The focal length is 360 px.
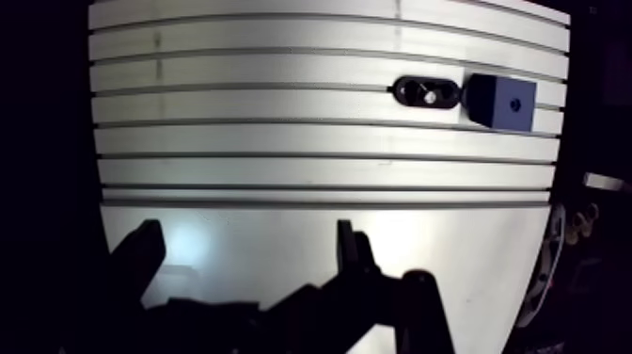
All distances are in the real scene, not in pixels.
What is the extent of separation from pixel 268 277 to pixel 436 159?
0.328 metres

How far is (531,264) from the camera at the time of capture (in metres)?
0.606

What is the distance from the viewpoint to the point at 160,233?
16.4 centimetres

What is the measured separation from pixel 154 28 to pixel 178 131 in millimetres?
159

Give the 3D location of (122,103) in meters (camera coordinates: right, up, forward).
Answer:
(-0.287, 0.126, 0.482)

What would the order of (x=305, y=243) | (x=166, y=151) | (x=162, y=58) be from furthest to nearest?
(x=305, y=243) → (x=166, y=151) → (x=162, y=58)

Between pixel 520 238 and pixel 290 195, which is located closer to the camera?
pixel 290 195

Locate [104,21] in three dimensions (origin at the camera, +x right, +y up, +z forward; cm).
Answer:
(-31.3, 25.0, 43.7)

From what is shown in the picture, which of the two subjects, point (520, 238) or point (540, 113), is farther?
point (520, 238)

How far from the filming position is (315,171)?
53.3cm

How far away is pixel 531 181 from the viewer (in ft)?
1.826

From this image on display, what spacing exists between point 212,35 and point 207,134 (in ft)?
0.471

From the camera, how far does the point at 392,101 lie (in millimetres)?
504

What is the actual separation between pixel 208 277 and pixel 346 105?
1.152ft

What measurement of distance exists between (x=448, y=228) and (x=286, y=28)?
40.1 cm

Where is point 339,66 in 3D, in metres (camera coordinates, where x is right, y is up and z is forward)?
(0.039, 0.168, 0.484)

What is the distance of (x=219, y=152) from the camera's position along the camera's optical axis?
1.706ft

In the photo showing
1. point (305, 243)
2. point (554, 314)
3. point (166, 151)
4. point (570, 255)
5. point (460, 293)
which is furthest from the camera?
point (554, 314)

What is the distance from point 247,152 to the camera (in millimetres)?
522

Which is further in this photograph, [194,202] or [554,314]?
[554,314]

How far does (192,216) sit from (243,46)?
0.262m

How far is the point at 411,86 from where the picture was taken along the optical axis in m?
0.487

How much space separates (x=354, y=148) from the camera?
524 mm
